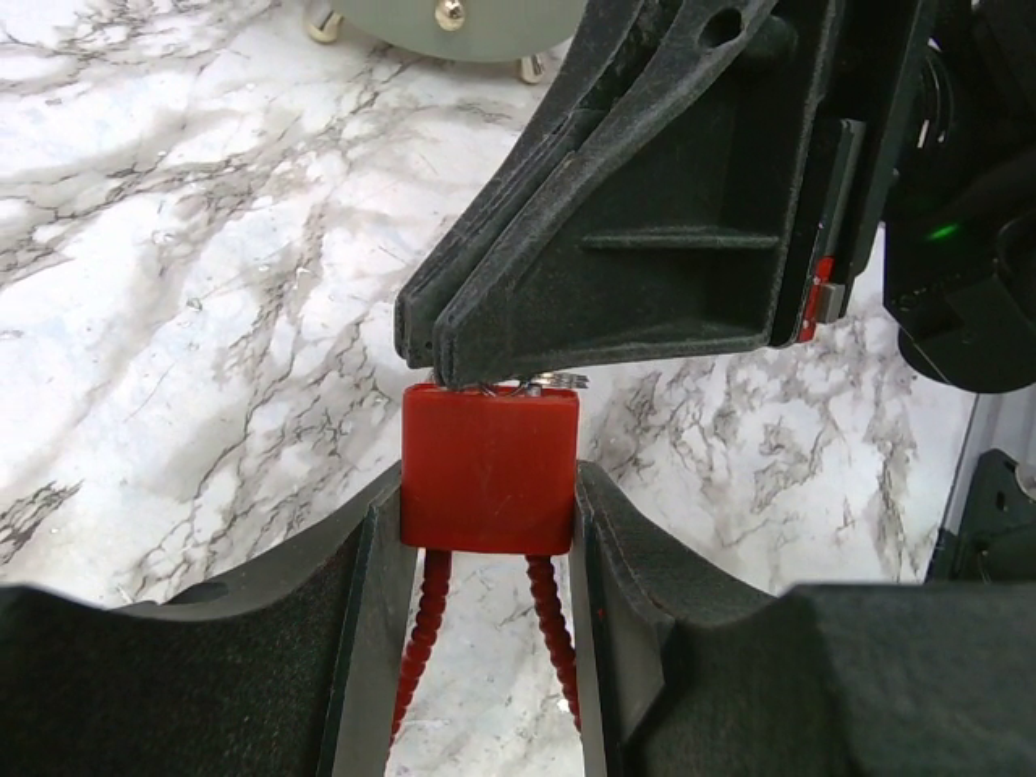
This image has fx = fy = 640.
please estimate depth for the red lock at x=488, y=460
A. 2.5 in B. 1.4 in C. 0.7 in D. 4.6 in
D.
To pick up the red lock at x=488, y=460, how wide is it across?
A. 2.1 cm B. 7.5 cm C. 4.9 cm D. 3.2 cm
D.
